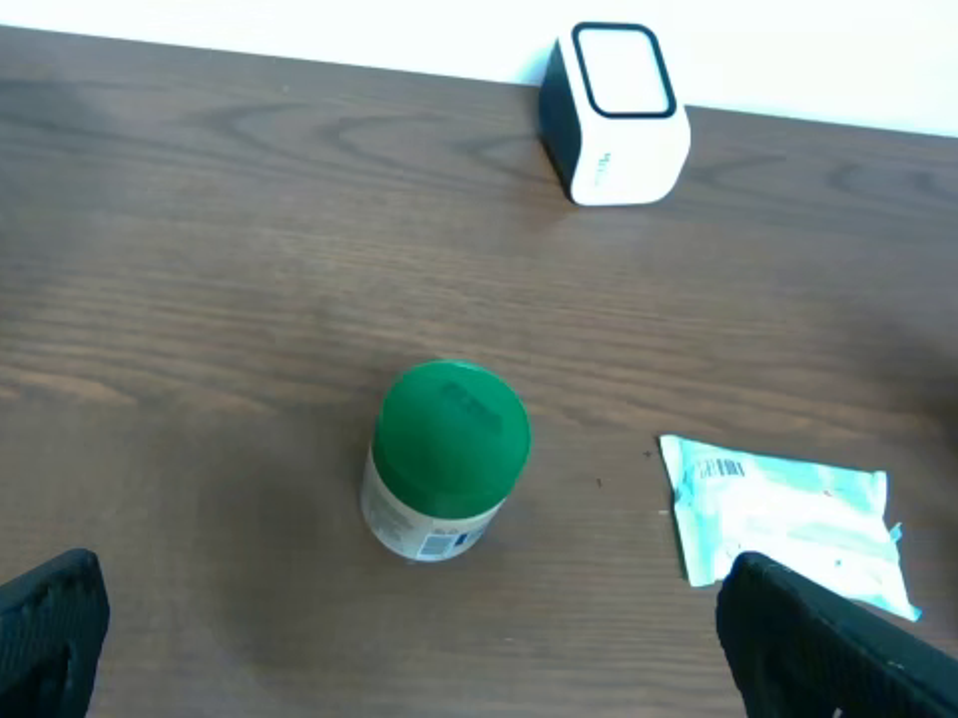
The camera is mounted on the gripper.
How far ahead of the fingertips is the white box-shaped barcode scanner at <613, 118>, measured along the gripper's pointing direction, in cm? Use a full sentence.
Along the gripper's pointing direction, the white box-shaped barcode scanner at <613, 118> lies ahead of the fingertips by 41.6 centimeters.
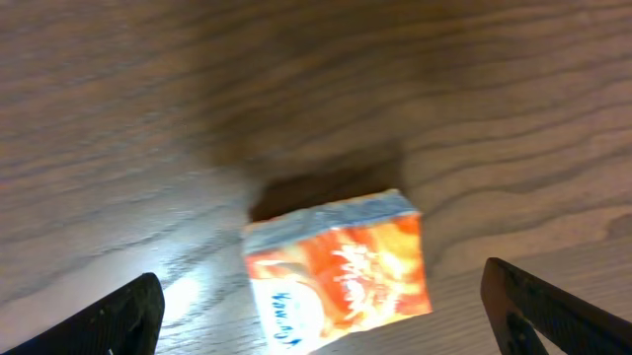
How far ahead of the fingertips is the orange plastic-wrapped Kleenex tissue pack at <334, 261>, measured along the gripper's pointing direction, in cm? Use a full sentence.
Along the gripper's pointing direction, the orange plastic-wrapped Kleenex tissue pack at <334, 261> lies ahead of the fingertips by 2.7 centimeters.
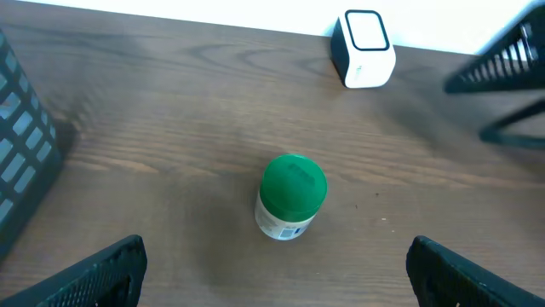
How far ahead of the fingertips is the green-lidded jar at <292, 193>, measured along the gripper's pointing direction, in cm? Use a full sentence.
Along the gripper's pointing direction, the green-lidded jar at <292, 193> lies ahead of the fingertips by 15.1 centimeters.
